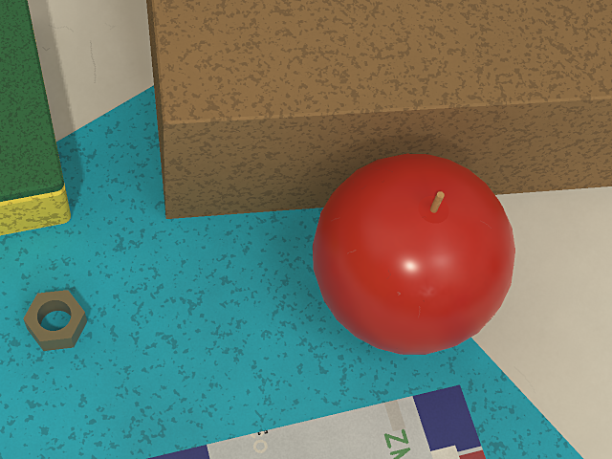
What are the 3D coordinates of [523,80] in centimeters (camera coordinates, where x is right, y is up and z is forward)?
(8.0, 5.4, 36.0)

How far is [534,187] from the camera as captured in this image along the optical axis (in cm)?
41.8

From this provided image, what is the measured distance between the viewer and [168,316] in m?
0.377

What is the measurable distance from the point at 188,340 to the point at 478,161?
0.438ft

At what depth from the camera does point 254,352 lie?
1.229ft

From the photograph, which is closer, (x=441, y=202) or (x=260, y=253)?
(x=441, y=202)

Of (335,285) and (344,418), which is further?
(344,418)

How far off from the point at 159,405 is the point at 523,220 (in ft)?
0.559

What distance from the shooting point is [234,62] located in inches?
13.76

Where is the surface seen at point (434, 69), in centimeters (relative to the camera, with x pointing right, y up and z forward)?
(4.7, 5.8, 35.8)

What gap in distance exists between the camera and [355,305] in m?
0.340

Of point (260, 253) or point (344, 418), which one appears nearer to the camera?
point (344, 418)

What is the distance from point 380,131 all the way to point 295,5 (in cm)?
5.7

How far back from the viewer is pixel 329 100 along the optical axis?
1.136 feet

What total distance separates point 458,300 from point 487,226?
0.028 metres

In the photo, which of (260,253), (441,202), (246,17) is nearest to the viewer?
(441,202)

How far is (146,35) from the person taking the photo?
0.438 m

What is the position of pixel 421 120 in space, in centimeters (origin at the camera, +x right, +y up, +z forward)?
(4.2, 4.0, 35.6)

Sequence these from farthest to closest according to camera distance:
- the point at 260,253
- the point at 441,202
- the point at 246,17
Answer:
the point at 260,253 → the point at 246,17 → the point at 441,202

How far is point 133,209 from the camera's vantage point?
397 millimetres

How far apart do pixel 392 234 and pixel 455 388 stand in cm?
8.1

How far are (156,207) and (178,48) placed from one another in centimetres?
7.6

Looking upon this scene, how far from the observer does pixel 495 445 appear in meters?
0.368
